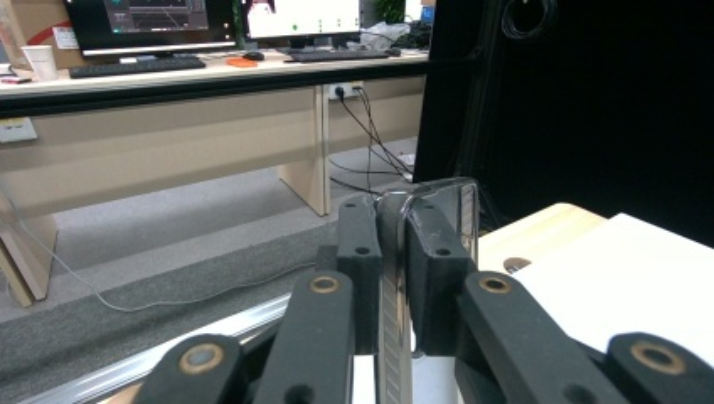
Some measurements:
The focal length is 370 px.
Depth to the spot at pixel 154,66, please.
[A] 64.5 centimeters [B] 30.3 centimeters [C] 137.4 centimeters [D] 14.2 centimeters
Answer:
C
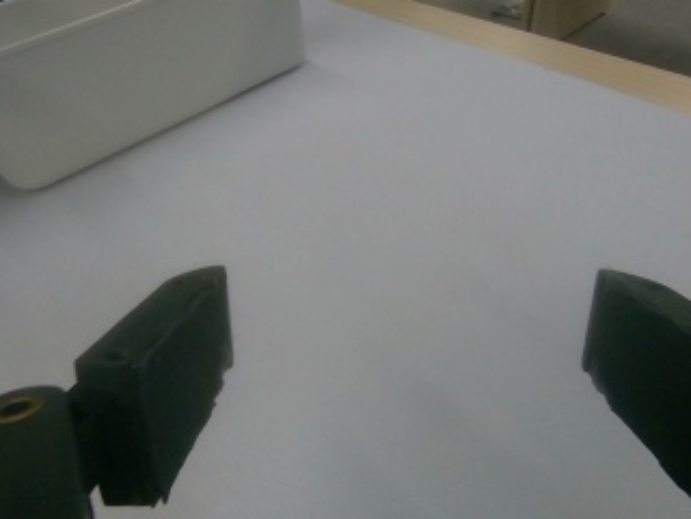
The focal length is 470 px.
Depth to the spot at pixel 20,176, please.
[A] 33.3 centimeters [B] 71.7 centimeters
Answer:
A
